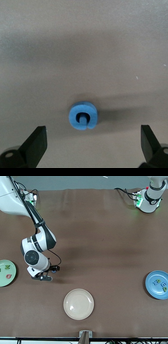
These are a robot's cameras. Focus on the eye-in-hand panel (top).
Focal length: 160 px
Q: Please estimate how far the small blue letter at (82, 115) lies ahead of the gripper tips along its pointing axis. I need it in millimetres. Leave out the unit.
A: 20
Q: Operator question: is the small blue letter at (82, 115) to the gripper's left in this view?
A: Yep.
